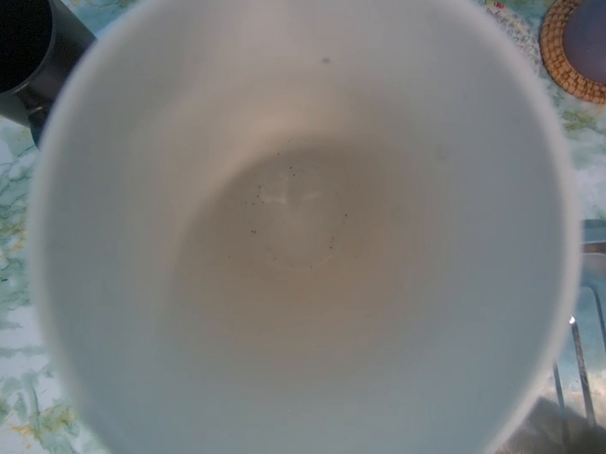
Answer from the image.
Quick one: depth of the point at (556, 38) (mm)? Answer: 263 mm.
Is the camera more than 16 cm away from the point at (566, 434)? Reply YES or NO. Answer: YES.
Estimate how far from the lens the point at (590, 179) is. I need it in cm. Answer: 26.0 cm.
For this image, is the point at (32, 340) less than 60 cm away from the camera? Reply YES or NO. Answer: YES.
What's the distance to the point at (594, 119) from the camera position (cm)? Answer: 26.3 cm.
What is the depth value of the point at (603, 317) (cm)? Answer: 25.1 cm.
